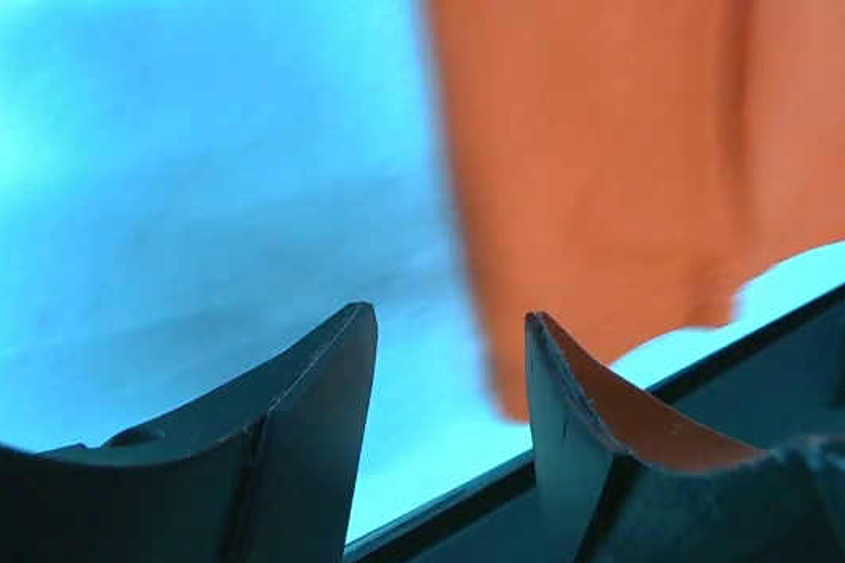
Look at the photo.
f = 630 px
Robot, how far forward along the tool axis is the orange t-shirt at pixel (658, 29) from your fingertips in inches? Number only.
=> 4.2
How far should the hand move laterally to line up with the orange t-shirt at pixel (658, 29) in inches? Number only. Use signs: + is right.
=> +2.6
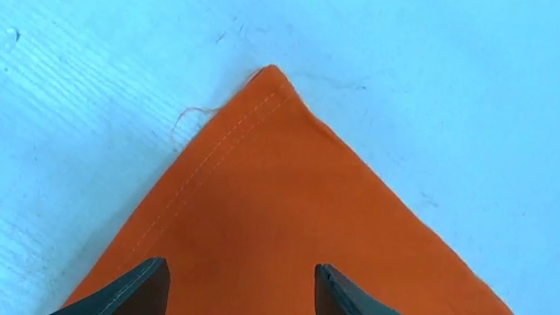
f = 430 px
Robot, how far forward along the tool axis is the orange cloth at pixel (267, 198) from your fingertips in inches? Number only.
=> 3.0
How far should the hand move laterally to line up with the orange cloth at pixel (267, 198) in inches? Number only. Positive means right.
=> +0.4
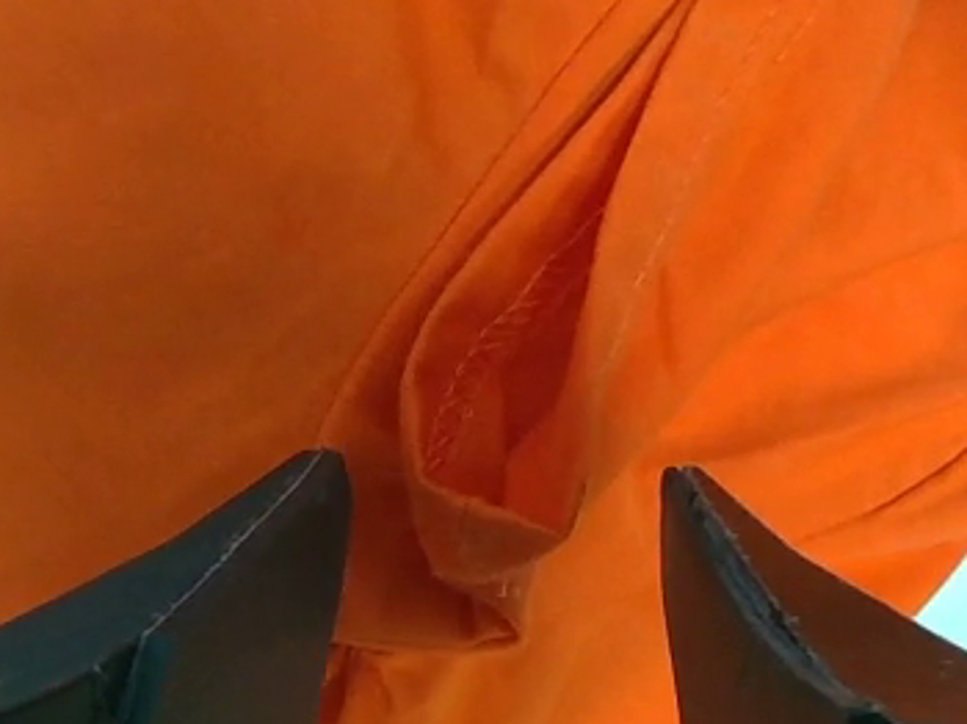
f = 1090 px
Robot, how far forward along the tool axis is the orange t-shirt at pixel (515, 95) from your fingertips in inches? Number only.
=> 2.3
